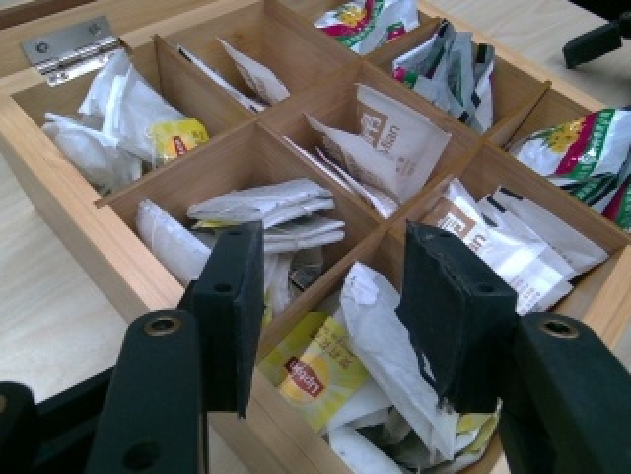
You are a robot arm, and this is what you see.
Query: Is it point (221, 222) or point (491, 348) that's farther from the camera?
Result: point (221, 222)
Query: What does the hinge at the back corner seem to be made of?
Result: Shiny silver metal
Query: distance from the yellow-labelled sachet located at (316, 366) to the crumpled white sachet located at (389, 346)? Measure in centimetres.
Result: 2.5
Query: Could you estimate how far the crumpled white sachet located at (389, 346) is from the camera? Measure in centimetres.
Result: 12.8
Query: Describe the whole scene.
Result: An open wooden box divided into compartments holds lots of small packets and sachets, many of them white, with some yellow ones and some with green and red designs. Two black gripper fingers reach in over the near side of the box. The box rests on a pale surface, and part of another dark object shows at the top right.
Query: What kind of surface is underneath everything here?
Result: It is a pale, light-coloured surface that looks like a tabletop with a faint wood grain.
Query: Verify: point (87, 109) has smaller depth from the camera than the yellow-labelled sachet located at (316, 366). Yes or no?
Result: No
